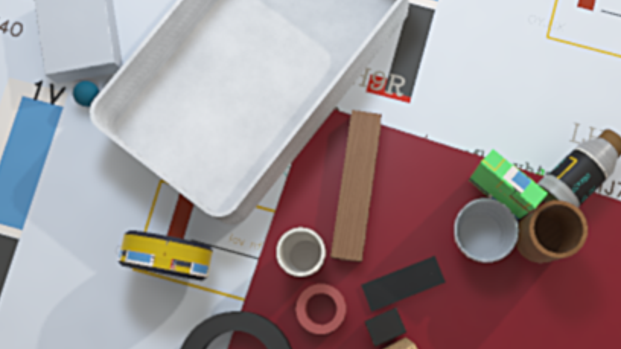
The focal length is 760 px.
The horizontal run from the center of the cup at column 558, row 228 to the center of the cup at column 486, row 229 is 0.061m.
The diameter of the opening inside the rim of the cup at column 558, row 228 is 0.046m.
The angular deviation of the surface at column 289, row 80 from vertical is 90°.
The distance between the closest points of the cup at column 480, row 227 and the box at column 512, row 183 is 0.006m.
